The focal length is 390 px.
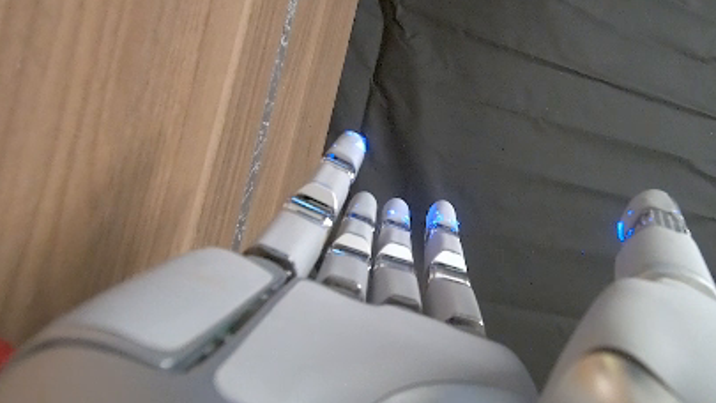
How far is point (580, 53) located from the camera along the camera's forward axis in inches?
23.79

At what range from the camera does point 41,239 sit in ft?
0.566

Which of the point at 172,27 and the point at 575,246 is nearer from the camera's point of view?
the point at 172,27

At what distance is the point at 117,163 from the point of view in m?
0.203

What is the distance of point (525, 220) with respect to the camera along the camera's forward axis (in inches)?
23.70

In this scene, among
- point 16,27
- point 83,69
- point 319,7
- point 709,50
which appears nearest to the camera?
point 16,27

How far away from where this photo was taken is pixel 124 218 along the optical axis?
216mm

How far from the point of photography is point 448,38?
0.622 metres

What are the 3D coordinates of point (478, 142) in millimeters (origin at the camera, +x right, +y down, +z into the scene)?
(195, -89, 612)

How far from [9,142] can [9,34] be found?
3.1cm

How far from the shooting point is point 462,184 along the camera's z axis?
61.2 centimetres

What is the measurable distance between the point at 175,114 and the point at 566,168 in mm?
571

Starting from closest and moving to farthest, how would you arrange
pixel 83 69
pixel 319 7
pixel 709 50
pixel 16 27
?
pixel 16 27 < pixel 83 69 < pixel 319 7 < pixel 709 50

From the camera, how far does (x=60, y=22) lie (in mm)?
160

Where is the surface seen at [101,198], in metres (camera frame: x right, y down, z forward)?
(-0.108, -0.001, 0.198)

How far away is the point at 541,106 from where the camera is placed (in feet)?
1.987

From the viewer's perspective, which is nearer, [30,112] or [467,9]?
[30,112]

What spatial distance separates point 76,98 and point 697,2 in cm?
86.5

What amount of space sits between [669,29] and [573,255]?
0.405 meters

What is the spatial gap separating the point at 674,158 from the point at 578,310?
299 millimetres

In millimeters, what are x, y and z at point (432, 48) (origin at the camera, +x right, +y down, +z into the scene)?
(121, -226, 624)

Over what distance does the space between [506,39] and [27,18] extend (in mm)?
609

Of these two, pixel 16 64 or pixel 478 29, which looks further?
pixel 478 29
